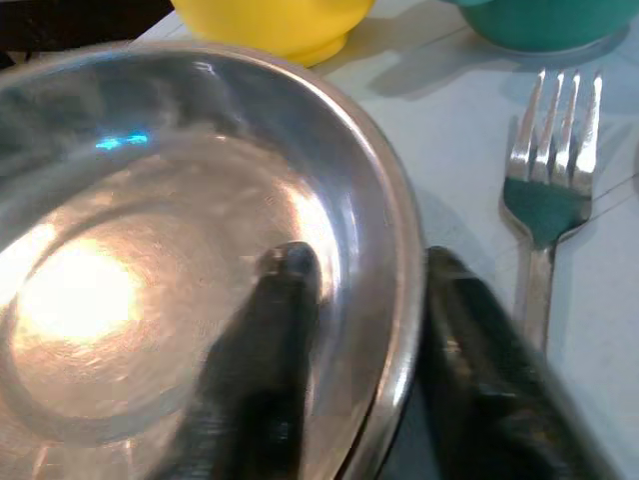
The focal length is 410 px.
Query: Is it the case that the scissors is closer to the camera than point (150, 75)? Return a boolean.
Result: Not found.
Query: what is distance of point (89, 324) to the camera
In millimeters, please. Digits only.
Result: 123
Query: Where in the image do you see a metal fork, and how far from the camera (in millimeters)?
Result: (545, 197), 118 millimeters
